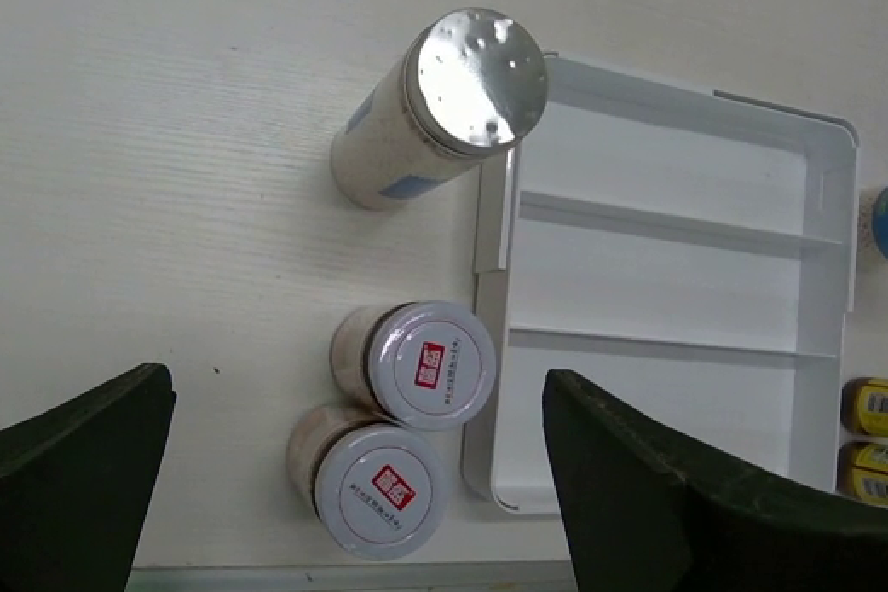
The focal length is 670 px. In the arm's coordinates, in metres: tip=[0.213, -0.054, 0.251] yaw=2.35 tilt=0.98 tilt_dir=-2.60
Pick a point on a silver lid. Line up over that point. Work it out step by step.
Silver lid: pixel (476, 69)
Where the gripper would land: (233, 359)
Error right in the picture: about 0.074 m
Error up in the picture: about 0.115 m
Picture right, in the arm's axes = (cos(yaw), sin(yaw)) = (cos(2.35), sin(2.35)) = (-0.703, 0.711)
Picture up, in the arm's axes = (-sin(yaw), cos(yaw)) = (-0.711, -0.703)
Move = error right * picture right + error up * picture up = 0.074 * (-0.703, 0.711) + 0.115 * (-0.711, -0.703) = (-0.134, -0.028) m
Goal = tip + move = (0.213, -0.054) + (-0.134, -0.028) = (0.079, -0.082) m
Distance to move = sqrt((-0.134)^2 + (-0.028)^2) = 0.137 m
Lined up already (within 0.02 m)? 0.137 >= 0.02, so no
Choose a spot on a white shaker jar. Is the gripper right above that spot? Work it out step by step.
White shaker jar: pixel (461, 99)
Where the gripper would land: (233, 359)
Error right in the picture: about 0.068 m
Error up in the picture: about 0.103 m
Picture right, in the arm's axes = (cos(yaw), sin(yaw)) = (cos(2.35), sin(2.35)) = (-0.703, 0.711)
Picture up, in the arm's axes = (-sin(yaw), cos(yaw)) = (-0.711, -0.703)
Move = error right * picture right + error up * picture up = 0.068 * (-0.703, 0.711) + 0.103 * (-0.711, -0.703) = (-0.121, -0.024) m
Goal = tip + move = (0.213, -0.054) + (-0.121, -0.024) = (0.092, -0.078) m
Distance to move = sqrt((-0.121)^2 + (-0.024)^2) = 0.123 m
Lined up (within 0.02 m)? 0.123 >= 0.02, so no
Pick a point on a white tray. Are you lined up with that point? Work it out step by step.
White tray: pixel (668, 227)
Where the gripper would land: (233, 359)
Error right in the picture: about 0.291 m
Error up in the picture: about 0.088 m
Picture right, in the arm's axes = (cos(yaw), sin(yaw)) = (cos(2.35), sin(2.35)) = (-0.703, 0.711)
Picture up, in the arm's axes = (-sin(yaw), cos(yaw)) = (-0.711, -0.703)
Move = error right * picture right + error up * picture up = 0.291 * (-0.703, 0.711) + 0.088 * (-0.711, -0.703) = (-0.267, 0.145) m
Goal = tip + move = (0.213, -0.054) + (-0.267, 0.145) = (-0.054, 0.091) m
Distance to move = sqrt((-0.267)^2 + 0.145^2) = 0.304 m
Lined up (within 0.02 m)? 0.304 >= 0.02, so no
